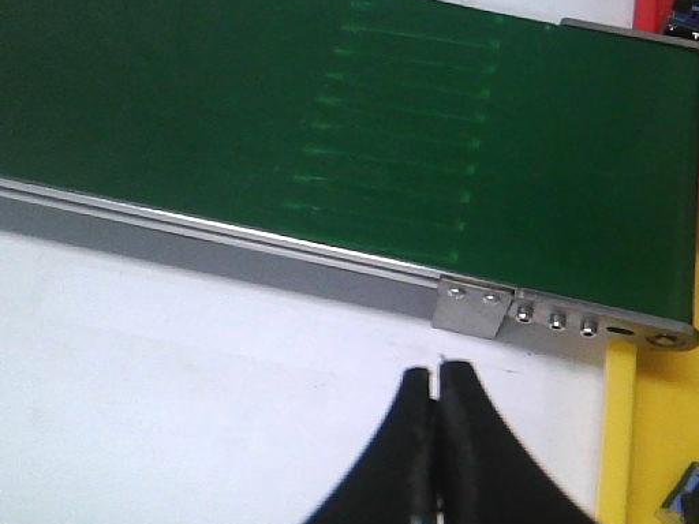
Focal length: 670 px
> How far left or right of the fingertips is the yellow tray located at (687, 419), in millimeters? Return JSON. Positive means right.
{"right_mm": 123}
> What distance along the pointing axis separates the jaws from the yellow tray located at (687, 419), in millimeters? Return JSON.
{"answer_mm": 187}
